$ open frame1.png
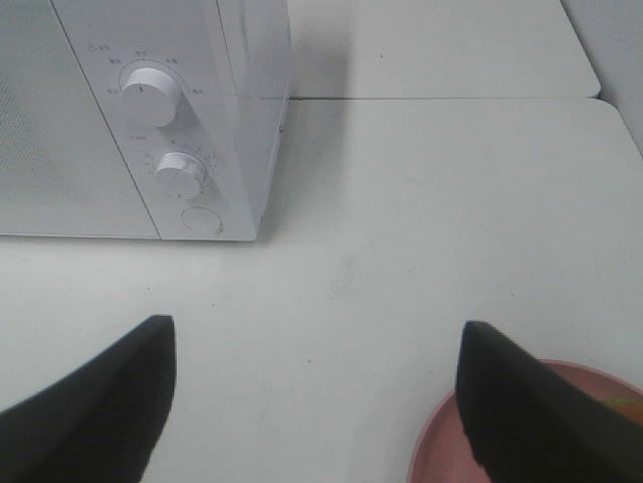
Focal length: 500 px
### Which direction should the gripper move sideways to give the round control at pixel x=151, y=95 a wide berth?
Right

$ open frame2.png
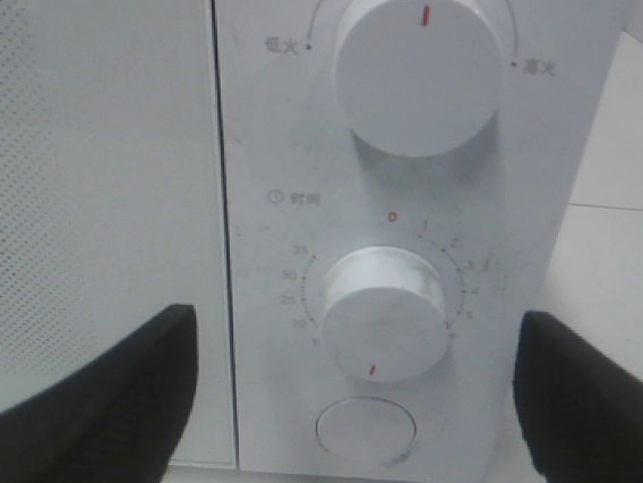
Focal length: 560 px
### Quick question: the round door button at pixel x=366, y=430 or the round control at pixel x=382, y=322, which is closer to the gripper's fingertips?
The round control

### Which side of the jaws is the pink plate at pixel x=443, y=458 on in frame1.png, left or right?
Right

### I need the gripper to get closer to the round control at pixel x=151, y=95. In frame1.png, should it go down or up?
Up

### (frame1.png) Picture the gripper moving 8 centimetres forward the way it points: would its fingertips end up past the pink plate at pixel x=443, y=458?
No

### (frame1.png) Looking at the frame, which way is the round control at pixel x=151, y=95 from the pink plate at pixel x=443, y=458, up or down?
Up

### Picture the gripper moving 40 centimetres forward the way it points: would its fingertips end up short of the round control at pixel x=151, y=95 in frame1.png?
No

